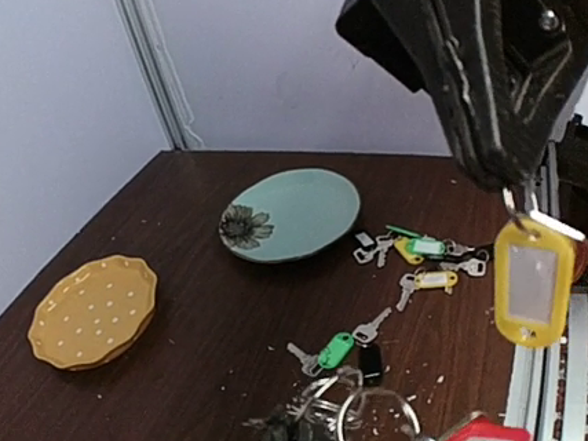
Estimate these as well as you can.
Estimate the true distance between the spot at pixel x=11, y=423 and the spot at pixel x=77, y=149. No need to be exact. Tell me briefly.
Straight line: 479 millimetres.

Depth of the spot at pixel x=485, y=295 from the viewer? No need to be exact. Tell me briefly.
About 467 millimetres.

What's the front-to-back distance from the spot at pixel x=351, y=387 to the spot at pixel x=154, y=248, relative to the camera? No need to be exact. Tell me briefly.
252 millimetres.

